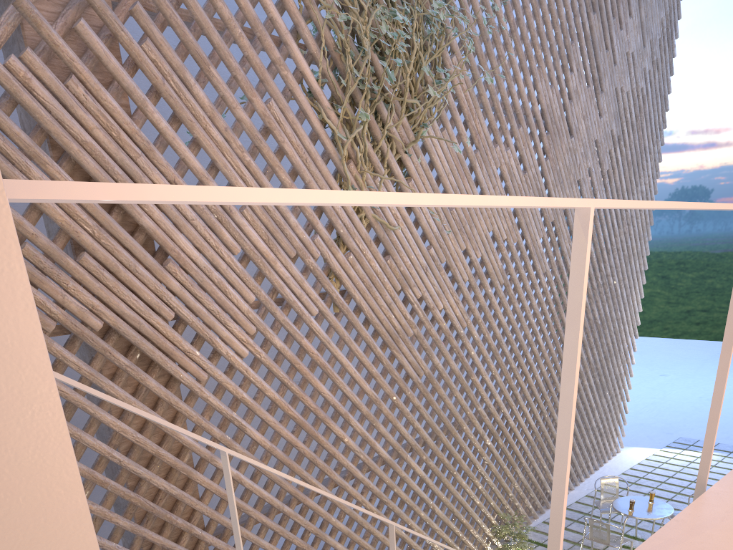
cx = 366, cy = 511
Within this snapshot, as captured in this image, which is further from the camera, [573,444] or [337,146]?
[573,444]

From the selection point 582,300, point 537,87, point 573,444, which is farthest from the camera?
point 573,444

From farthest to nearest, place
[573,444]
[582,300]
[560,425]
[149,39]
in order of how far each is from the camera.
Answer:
[573,444]
[149,39]
[560,425]
[582,300]

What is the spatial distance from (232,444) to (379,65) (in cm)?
147

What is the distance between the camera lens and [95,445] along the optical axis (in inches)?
64.2

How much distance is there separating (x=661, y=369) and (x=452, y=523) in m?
7.13

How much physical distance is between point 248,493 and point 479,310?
175 cm

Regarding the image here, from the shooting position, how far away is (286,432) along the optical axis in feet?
7.14

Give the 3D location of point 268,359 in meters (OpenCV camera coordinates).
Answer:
(-0.34, -0.52, 2.03)

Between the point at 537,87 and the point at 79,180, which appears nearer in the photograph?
the point at 79,180

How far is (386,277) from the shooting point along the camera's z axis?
242cm

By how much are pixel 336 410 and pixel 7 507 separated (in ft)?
7.29

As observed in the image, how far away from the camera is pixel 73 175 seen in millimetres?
1520

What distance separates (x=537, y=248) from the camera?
337cm

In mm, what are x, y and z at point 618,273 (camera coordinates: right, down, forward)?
(1915, -1816, 4484)

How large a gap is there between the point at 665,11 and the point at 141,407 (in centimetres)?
478

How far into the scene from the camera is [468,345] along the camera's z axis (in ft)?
9.94

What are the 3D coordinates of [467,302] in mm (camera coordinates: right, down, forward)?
(509, -1052, 2960)

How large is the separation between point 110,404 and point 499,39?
2.44 meters

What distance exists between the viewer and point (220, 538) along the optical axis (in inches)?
84.4

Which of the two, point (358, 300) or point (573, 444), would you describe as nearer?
point (358, 300)

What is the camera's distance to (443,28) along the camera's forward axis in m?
2.36

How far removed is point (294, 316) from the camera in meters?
3.83
